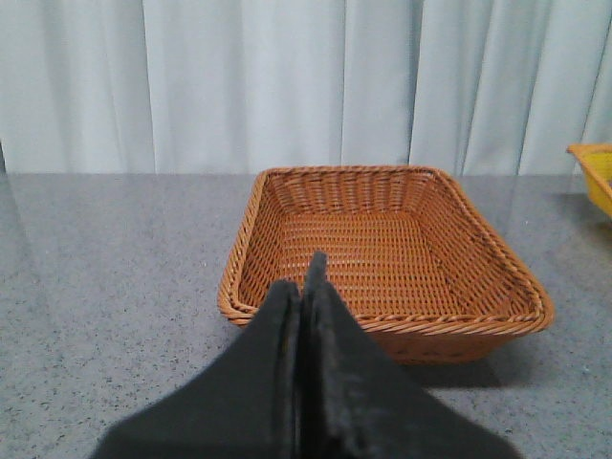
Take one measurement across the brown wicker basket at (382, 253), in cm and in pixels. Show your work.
Actual span ≈ 26.8 cm
Edges: (240, 225), (547, 294)
Apparent span = √((547 - 240)² + (294 - 225)²) = 315 px
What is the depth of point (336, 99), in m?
0.76
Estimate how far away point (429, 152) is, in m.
0.79
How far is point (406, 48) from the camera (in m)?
0.73
